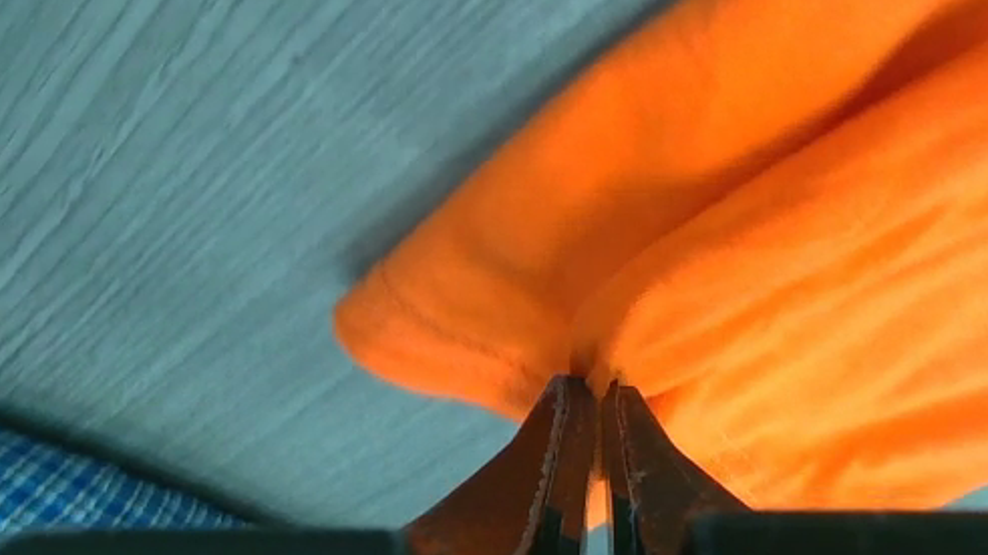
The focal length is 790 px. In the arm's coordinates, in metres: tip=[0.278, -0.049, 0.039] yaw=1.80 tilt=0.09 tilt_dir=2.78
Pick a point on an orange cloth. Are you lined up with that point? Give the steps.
Orange cloth: pixel (898, 210)
Spot straight below the gripper: (590, 328)
Gap right in the picture: about 0.057 m
Gap up in the picture: about 0.026 m
Picture right, in the arm's axes = (cos(yaw), sin(yaw)) = (cos(1.80), sin(1.80)) = (-0.227, 0.974)
Picture up, in the arm's axes = (-sin(yaw), cos(yaw)) = (-0.974, -0.227)
Move = gap right * picture right + gap up * picture up = 0.057 * (-0.227, 0.974) + 0.026 * (-0.974, -0.227) = (-0.038, 0.050) m
Target = tip + move = (0.278, -0.049) + (-0.038, 0.050) = (0.240, 0.001) m
Length of the move = sqrt((-0.038)^2 + 0.050^2) = 0.063 m
Lined up (within 0.02 m)? 0.063 >= 0.02, so no
